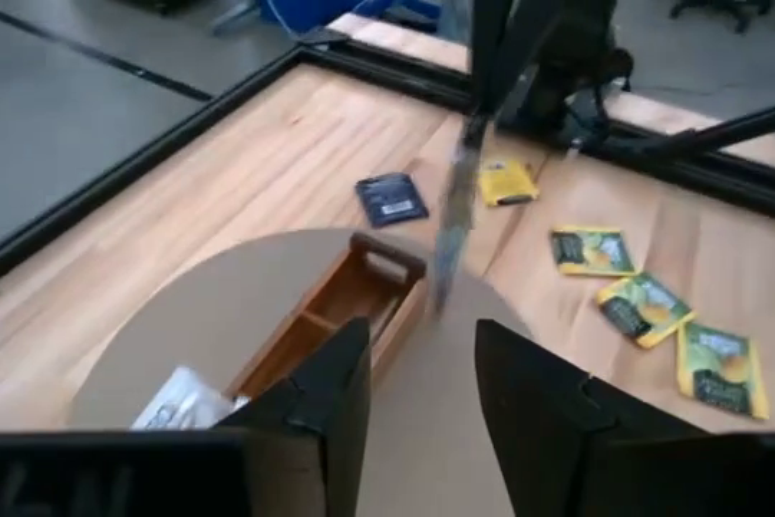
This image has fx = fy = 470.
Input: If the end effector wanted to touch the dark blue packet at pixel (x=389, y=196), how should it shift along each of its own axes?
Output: 0.004 m to the left, 0.051 m down, 0.412 m forward.
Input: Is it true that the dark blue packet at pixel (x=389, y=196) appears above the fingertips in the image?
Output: Yep.
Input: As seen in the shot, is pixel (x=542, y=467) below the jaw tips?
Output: Yep.
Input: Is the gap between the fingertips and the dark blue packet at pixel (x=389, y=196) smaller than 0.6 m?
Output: Yep.
